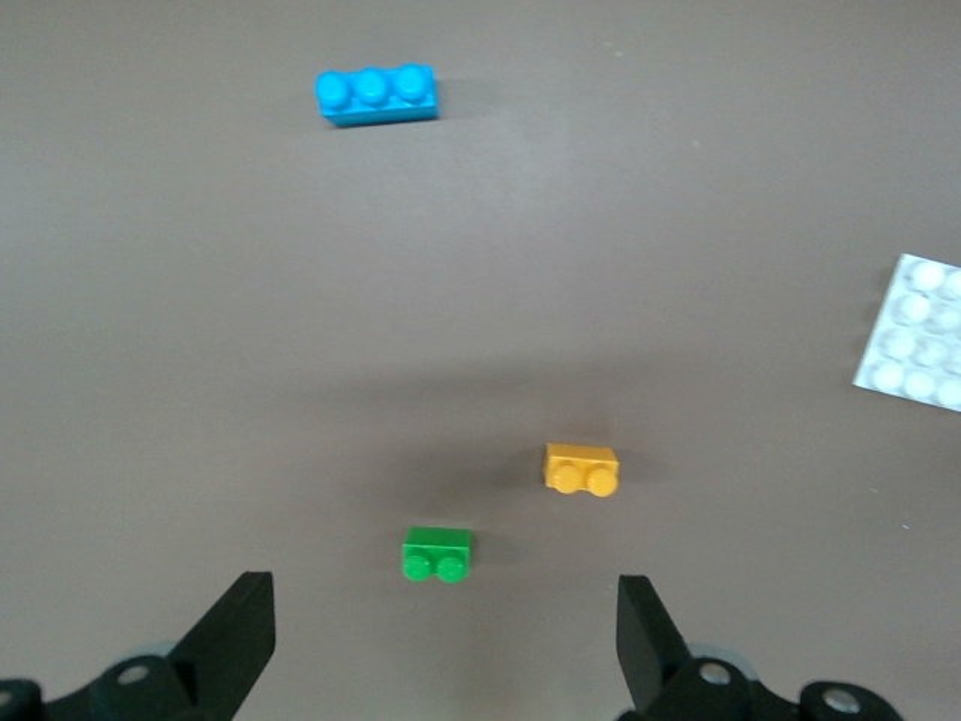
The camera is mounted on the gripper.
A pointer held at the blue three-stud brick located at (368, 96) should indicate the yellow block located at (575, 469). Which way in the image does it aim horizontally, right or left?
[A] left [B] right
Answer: B
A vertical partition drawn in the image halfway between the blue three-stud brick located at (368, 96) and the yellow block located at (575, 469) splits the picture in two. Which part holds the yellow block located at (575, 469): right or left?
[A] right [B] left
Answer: A
